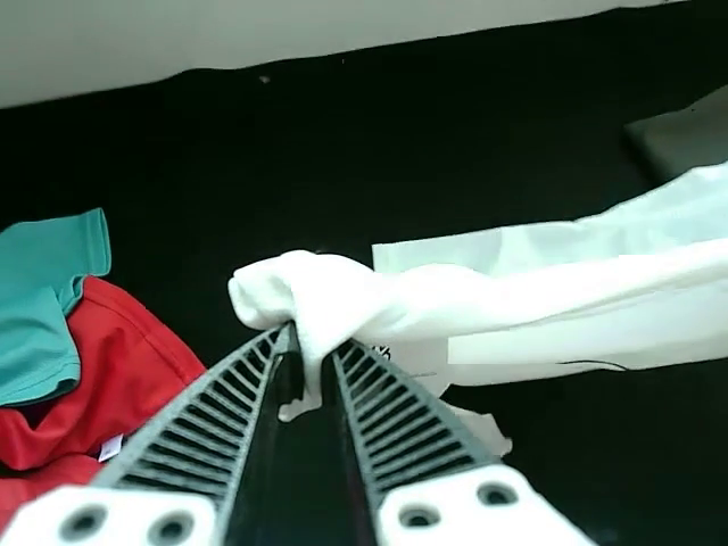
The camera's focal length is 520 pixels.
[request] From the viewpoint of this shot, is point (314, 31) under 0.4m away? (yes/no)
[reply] No.
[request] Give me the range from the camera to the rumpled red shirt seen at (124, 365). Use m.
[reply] About 0.37m.
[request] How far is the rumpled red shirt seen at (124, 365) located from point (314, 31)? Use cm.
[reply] About 34cm.
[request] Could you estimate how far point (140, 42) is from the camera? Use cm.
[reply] About 49cm.
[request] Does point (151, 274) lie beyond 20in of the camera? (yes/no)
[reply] No.
